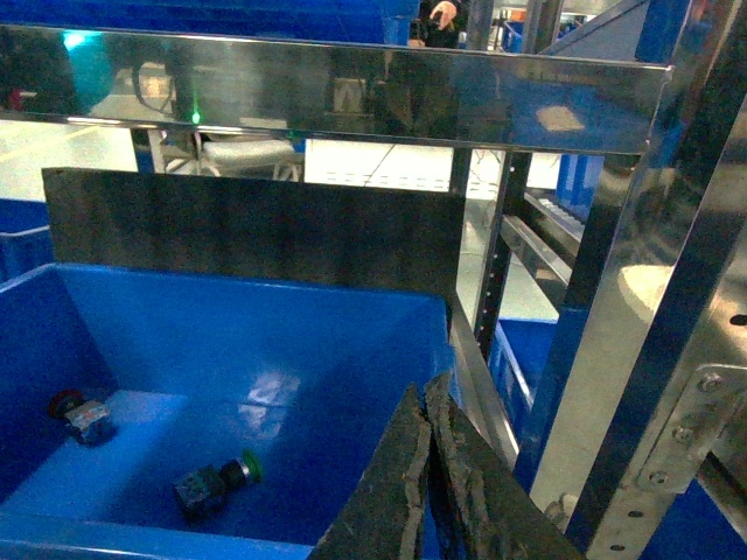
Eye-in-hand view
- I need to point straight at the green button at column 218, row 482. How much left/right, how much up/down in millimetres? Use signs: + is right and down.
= (-164, +311)
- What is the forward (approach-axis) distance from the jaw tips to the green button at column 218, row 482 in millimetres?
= 209
